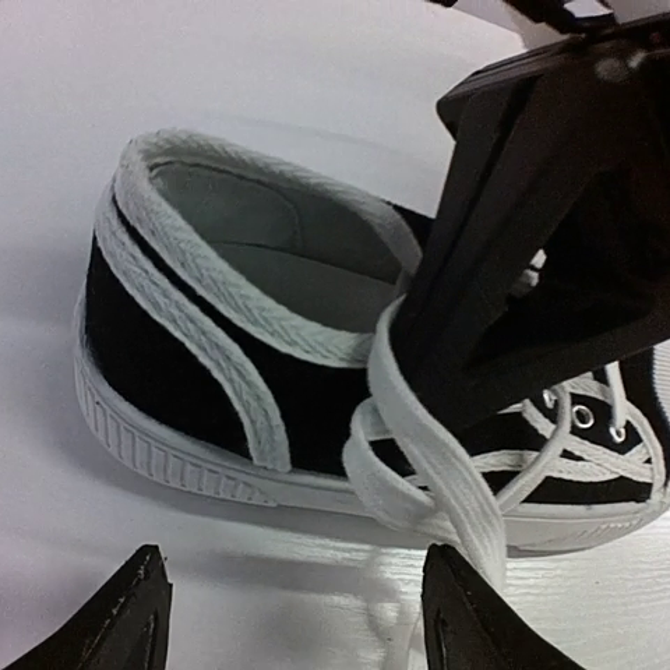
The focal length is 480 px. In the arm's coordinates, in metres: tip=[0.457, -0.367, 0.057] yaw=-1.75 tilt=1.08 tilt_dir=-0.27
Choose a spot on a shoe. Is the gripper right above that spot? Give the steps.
Shoe: at (218, 362)
Spot straight below the gripper: (273, 586)
Gap right in the image ≈ -0.021 m
Gap up in the image ≈ 0.035 m
Image right, in the arm's axes = (cos(yaw), sin(yaw)) = (cos(-1.75), sin(-1.75)) = (-0.178, -0.984)
Image up, in the arm's axes = (-sin(yaw), cos(yaw)) = (0.984, -0.178)
Move = gap right × image right + gap up × image up = -0.021 × (-0.178, -0.984) + 0.035 × (0.984, -0.178) = (0.038, 0.014) m
New position = tip + move = (0.457, -0.367) + (0.038, 0.014) = (0.495, -0.353) m
Distance to move = √(0.038² + 0.014²) = 0.040 m
Lined up (within 0.02 m)? 0.040 ≥ 0.02, so no
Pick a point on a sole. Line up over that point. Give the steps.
Sole: at (168, 457)
Spot straight below the gripper: (273, 586)
Gap right in the image ≈ -0.031 m
Gap up in the image ≈ 0.028 m
Image right, in the arm's axes = (cos(yaw), sin(yaw)) = (cos(-1.75), sin(-1.75)) = (-0.178, -0.984)
Image up, in the arm's axes = (-sin(yaw), cos(yaw)) = (0.984, -0.178)
Move = gap right × image right + gap up × image up = -0.031 × (-0.178, -0.984) + 0.028 × (0.984, -0.178) = (0.033, 0.026) m
New position = tip + move = (0.457, -0.367) + (0.033, 0.026) = (0.490, -0.341) m
Distance to move = √(0.033² + 0.026²) = 0.042 m
Lined up before the move (within 0.02 m)? 0.042 ≥ 0.02, so no
